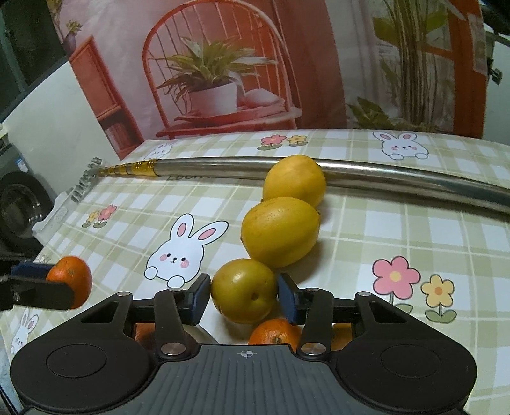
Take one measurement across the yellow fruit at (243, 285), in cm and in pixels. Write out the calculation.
Physical size ≈ 3.9 cm
Endpoints: (242, 324), (245, 258)
Size in pixels = √((245 − 242)² + (324 − 258)²) = 66 px
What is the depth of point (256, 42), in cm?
42.8
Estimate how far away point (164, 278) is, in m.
0.226
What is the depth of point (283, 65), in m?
0.455
